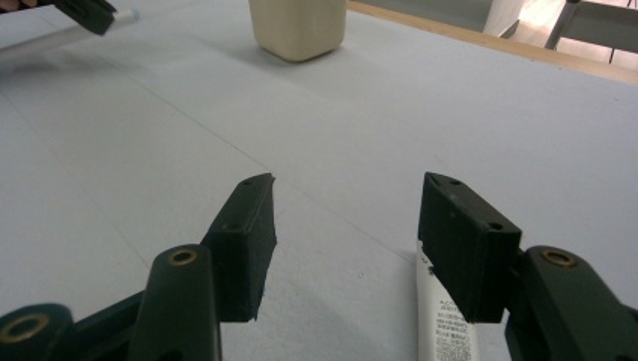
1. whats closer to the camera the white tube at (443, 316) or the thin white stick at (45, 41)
the white tube
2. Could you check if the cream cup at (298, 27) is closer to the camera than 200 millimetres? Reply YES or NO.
NO
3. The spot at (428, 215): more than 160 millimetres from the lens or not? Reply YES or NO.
NO
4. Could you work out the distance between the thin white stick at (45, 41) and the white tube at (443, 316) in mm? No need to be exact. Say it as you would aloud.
four hundred sixty-one millimetres
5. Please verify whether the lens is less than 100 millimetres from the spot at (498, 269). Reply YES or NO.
YES
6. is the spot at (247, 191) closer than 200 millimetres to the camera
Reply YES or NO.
YES
